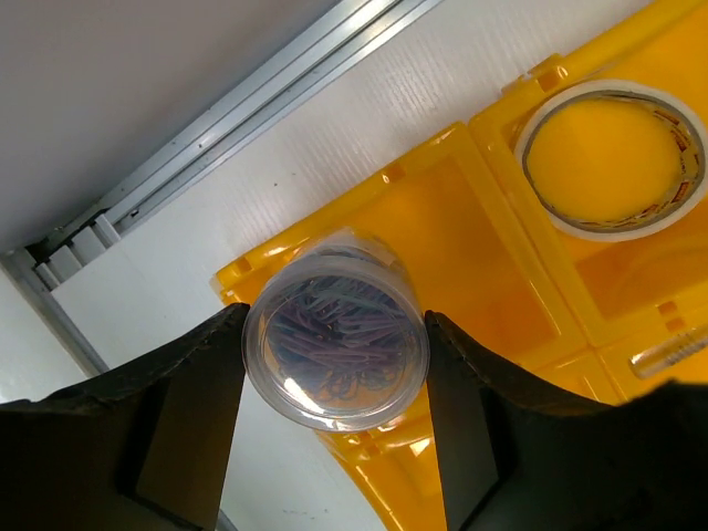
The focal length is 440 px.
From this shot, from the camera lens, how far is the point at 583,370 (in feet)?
0.661

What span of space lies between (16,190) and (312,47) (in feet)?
0.649

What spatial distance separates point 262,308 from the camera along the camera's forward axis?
0.140 m

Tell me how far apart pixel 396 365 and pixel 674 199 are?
0.637ft

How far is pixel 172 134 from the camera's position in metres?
0.297

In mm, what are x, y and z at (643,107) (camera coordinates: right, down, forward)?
(155, -87, 230)

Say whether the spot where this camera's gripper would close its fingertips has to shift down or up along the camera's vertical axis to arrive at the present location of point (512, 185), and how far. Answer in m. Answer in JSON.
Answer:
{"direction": "up", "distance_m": 0.052}

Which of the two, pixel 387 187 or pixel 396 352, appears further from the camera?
pixel 387 187

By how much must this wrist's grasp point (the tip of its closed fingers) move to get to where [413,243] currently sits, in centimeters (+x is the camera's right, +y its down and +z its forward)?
(4.3, -3.3, 12.6)

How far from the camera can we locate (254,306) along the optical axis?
0.458ft

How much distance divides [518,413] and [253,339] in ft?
0.314

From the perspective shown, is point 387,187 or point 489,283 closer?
point 387,187

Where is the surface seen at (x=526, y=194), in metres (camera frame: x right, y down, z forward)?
(0.073, -0.032, 0.184)

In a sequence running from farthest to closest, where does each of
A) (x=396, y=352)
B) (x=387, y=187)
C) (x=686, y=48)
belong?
(x=686, y=48) → (x=387, y=187) → (x=396, y=352)

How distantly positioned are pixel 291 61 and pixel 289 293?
0.195 meters

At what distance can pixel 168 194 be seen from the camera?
308 mm

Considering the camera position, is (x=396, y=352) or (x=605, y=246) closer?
(x=396, y=352)

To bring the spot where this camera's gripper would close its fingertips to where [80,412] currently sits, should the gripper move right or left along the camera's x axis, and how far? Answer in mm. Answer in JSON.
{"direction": "left", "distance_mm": 31}

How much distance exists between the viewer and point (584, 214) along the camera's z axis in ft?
0.824

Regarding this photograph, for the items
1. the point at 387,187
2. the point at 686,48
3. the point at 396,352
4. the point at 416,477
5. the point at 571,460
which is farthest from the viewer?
the point at 416,477

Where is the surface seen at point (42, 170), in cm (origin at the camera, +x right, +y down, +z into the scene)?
(-18.1, -5.7, 25.0)

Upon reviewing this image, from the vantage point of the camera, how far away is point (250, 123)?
0.958 feet

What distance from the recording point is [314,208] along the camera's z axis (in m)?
0.283

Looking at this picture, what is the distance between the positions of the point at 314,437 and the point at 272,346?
0.714 feet

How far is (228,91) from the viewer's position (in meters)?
0.286

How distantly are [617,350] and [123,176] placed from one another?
32.8 cm

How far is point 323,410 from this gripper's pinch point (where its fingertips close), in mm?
31
